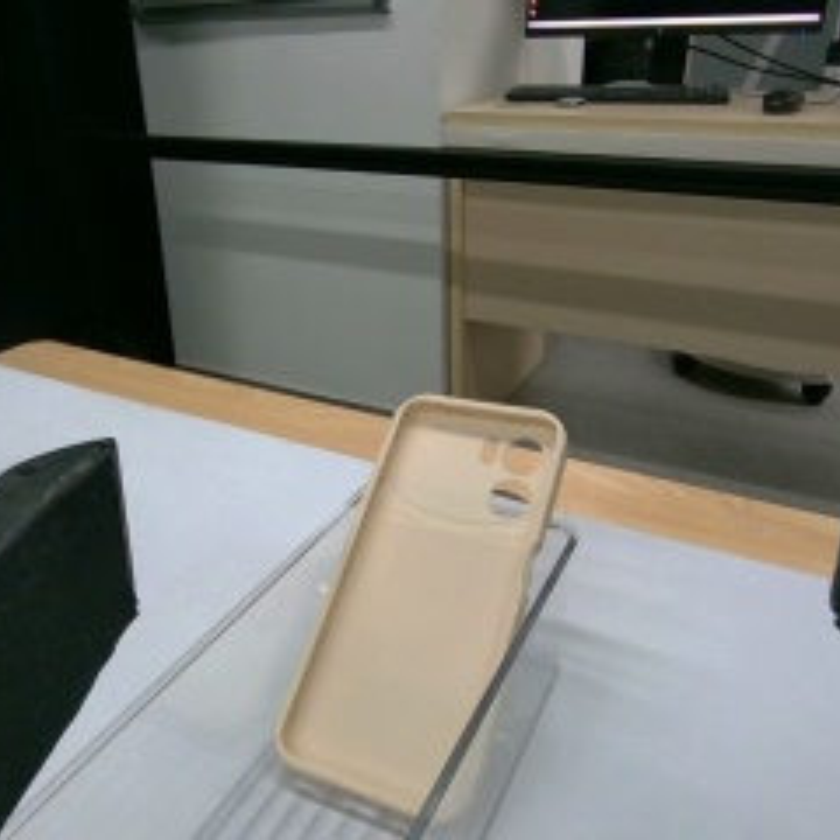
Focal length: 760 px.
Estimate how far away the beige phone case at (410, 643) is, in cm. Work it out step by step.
Actual size ≈ 16.7 cm
Opposite edges: (355, 792), (498, 408)
Size in pixels = √((498 − 355)² + (792 − 408)²) = 410 px
Distance from the camera = focal length × actual size / size in pixels = 760 × 16.7 / 410 = 31.0 cm
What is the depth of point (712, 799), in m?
0.279
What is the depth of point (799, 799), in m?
0.278
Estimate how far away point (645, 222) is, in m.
1.370
